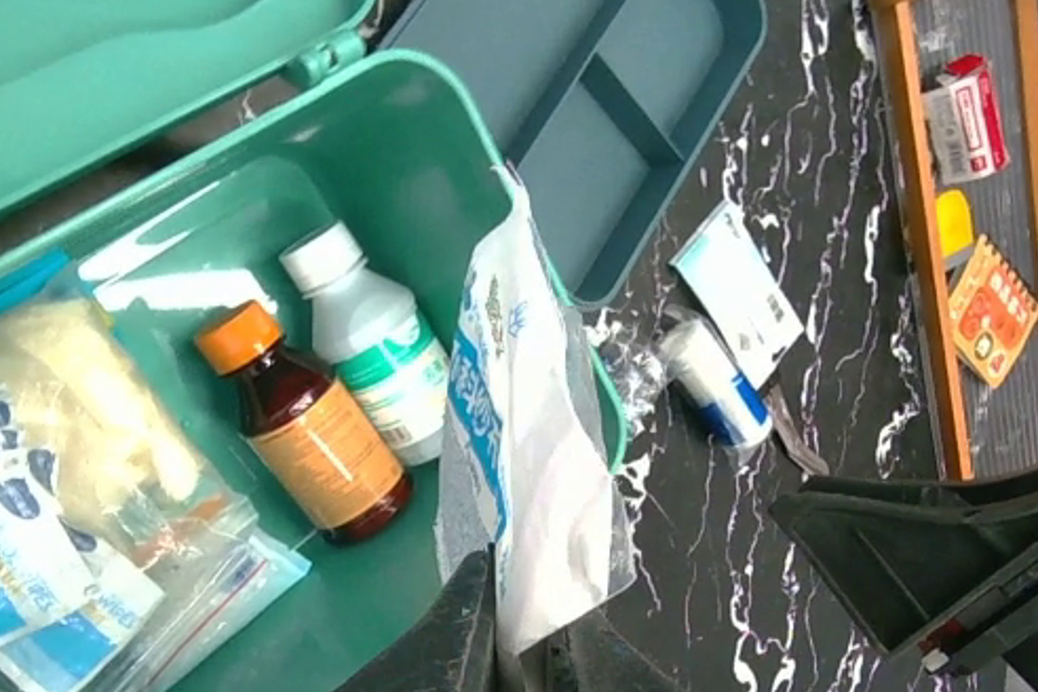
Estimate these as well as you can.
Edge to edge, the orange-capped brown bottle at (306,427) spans 40 mm.
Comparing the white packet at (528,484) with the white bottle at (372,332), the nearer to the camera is the white packet.
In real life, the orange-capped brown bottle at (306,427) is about 100 mm long.
